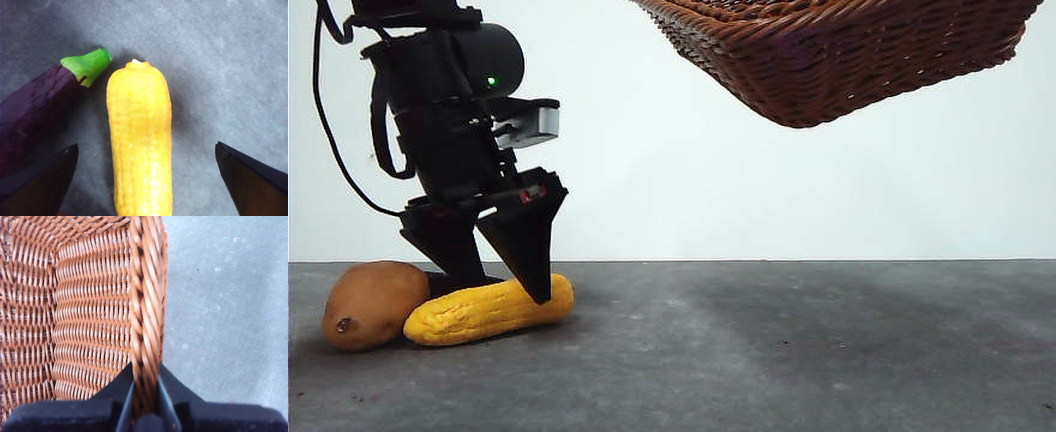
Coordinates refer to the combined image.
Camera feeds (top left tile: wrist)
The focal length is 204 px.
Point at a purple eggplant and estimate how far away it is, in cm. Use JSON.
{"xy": [40, 104], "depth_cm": 13.3}
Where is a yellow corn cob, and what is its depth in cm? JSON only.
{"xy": [140, 139], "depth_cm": 12.6}
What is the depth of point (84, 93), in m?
0.16
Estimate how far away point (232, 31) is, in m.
0.17
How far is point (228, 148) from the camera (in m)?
0.12
